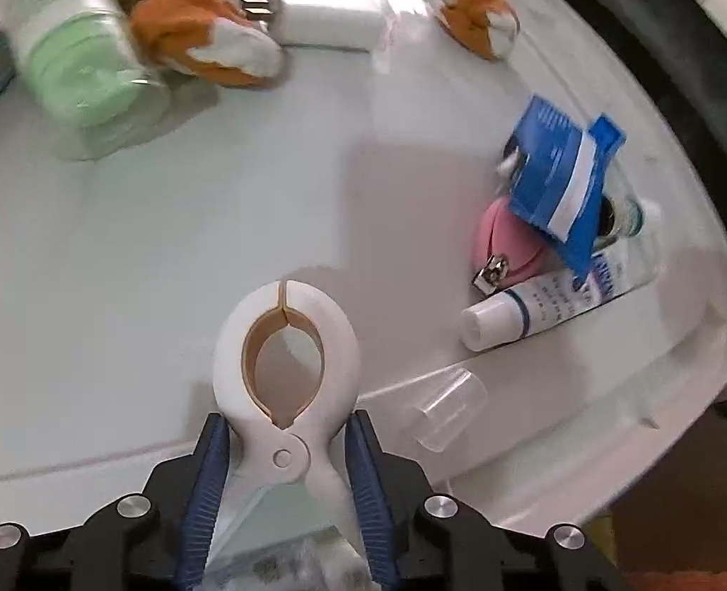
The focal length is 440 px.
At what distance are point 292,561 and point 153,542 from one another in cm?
6.6

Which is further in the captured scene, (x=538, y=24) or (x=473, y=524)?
(x=538, y=24)

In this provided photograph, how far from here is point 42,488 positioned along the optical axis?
0.095m

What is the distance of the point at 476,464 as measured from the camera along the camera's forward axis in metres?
0.139

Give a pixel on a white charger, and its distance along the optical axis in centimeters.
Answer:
[329,22], 17.6 centimeters

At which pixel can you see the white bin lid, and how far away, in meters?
[39, 301], 0.114 meters

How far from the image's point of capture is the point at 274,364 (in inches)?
5.19

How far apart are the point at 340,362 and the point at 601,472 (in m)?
0.129

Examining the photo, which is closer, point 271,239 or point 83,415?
point 83,415

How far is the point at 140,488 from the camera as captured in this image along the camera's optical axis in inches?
4.17

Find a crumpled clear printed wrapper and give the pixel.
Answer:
(280,570)

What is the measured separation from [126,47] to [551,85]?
0.248 meters

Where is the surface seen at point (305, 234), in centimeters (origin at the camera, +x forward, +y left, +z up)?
(15.1, 2.0, 2.1)

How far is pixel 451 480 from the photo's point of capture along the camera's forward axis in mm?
135

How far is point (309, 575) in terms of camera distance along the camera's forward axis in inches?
4.39

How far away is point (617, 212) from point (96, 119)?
23.0cm

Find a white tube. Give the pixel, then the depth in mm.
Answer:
(542,305), 166 mm

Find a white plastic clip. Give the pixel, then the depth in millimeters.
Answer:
[285, 372], 132 millimeters

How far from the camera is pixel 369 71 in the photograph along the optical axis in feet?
0.642

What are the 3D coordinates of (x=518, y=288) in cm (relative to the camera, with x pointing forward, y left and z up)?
(16.4, -6.1, 0.3)

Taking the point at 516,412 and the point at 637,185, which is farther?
the point at 637,185

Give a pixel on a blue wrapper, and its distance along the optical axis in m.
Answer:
(563, 174), 0.170 m

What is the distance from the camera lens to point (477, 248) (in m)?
0.172
